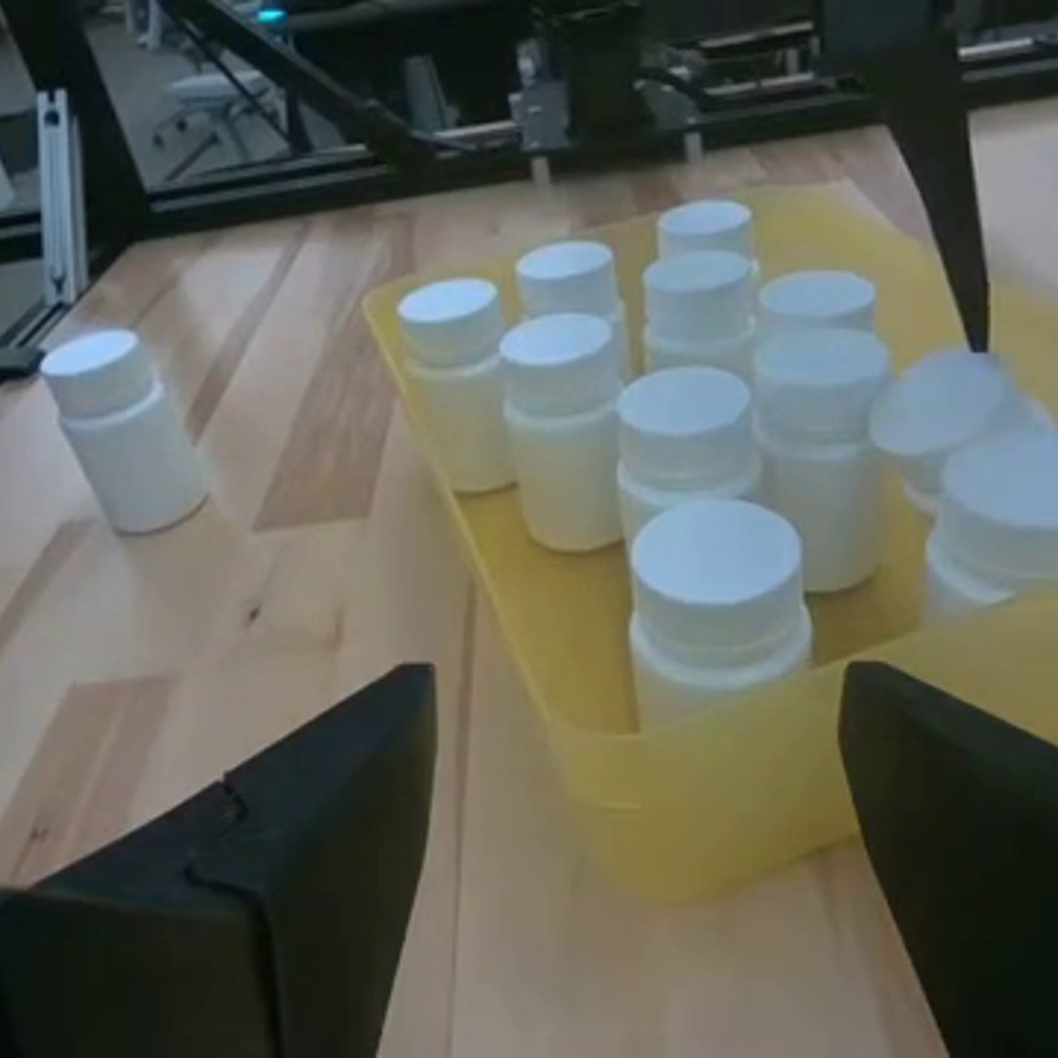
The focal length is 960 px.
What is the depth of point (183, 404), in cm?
46.8
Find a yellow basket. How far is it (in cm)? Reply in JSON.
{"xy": [706, 794], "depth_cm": 19.0}
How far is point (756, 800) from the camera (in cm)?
19.7
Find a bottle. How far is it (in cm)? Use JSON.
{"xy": [824, 365], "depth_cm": 25.7}
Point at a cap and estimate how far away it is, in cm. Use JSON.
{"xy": [451, 318], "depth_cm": 32.1}
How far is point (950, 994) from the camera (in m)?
0.08
